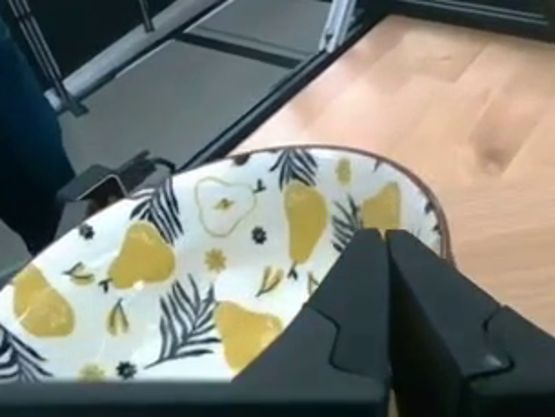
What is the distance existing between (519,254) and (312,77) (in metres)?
0.426

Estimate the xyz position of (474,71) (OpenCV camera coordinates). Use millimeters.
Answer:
(205, -142, 597)

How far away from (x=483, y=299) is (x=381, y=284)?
1.3 centimetres

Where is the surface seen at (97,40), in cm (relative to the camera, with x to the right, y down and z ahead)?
(-76.1, -71.4, 252.6)

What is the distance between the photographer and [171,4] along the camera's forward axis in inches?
106.01

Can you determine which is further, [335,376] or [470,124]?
[470,124]

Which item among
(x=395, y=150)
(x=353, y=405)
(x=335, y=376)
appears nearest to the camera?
(x=353, y=405)

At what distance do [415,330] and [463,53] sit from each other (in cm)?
61.1

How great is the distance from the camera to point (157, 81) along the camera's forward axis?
8.126 feet

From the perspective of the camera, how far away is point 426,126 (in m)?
0.544

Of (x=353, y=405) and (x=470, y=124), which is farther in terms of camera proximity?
(x=470, y=124)

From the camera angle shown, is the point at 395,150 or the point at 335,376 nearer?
the point at 335,376

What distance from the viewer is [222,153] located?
56.8cm

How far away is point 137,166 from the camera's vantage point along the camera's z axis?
53.7 cm

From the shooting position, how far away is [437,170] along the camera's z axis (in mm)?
499

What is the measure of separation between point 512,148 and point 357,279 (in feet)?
1.529

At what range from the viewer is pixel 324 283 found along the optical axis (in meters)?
0.081

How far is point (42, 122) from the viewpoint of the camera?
97.1 centimetres

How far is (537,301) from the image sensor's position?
238 mm

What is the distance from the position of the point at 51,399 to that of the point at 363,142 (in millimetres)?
520

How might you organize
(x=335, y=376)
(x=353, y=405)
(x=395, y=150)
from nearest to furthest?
1. (x=353, y=405)
2. (x=335, y=376)
3. (x=395, y=150)

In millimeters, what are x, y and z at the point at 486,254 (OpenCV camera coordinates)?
(93, 20, 260)

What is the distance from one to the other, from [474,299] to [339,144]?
481mm
